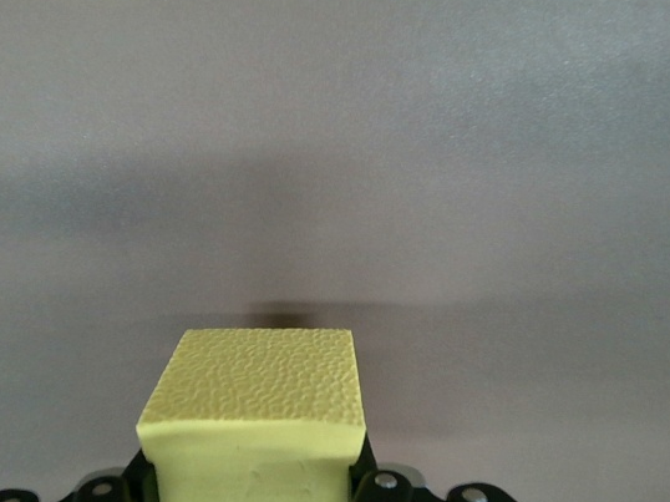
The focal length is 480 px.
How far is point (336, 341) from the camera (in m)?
0.169
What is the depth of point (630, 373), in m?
0.203
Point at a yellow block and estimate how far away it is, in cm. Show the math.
Position in the image: (252, 429)
Opposite edges: (141, 444), (361, 444)
Span in the image = 361 - 141 = 220 px
Real span ≈ 5.8 cm
Depth = focal length · real span / span in the image = 480 · 5.8 / 220 = 12.7 cm
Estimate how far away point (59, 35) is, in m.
0.190
